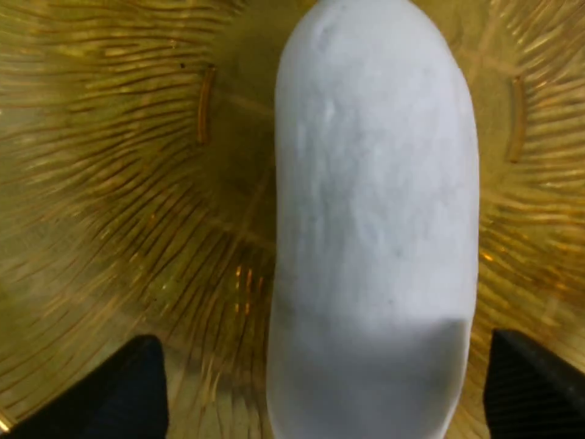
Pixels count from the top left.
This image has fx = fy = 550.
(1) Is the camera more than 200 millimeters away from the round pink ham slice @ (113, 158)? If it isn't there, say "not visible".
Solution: not visible
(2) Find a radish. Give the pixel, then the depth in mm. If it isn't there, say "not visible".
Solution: (373, 207), 123 millimeters
